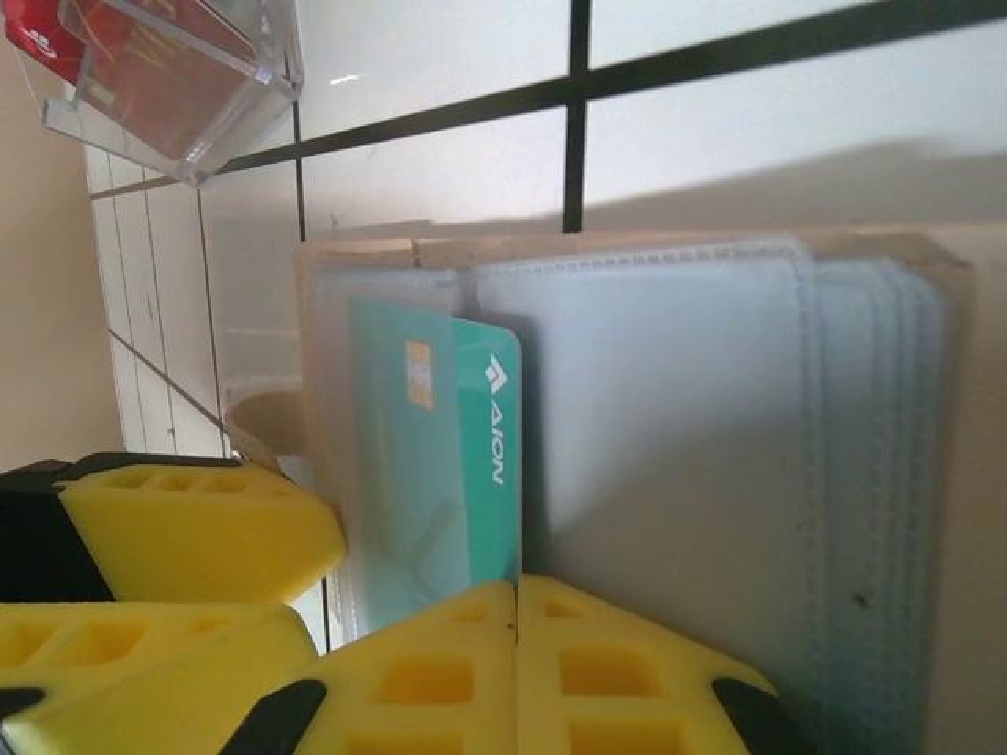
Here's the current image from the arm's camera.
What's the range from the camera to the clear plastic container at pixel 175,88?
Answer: About 6.6 inches.
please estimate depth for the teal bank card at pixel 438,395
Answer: About 3.9 inches.
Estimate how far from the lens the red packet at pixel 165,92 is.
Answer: About 6.7 inches.
